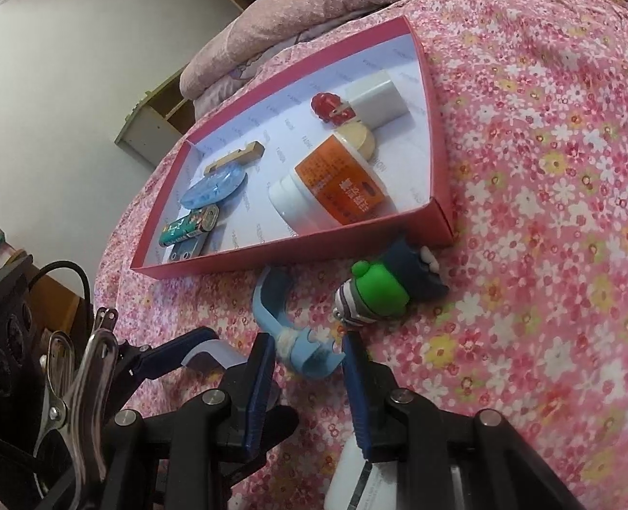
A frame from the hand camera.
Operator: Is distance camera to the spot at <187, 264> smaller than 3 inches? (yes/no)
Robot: no
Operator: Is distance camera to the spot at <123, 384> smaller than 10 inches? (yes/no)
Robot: yes
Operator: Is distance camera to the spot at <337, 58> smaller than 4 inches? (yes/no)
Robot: no
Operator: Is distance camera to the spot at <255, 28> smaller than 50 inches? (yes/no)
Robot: yes
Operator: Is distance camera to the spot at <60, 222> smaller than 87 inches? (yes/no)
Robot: yes
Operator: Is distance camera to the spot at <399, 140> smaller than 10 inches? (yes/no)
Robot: yes
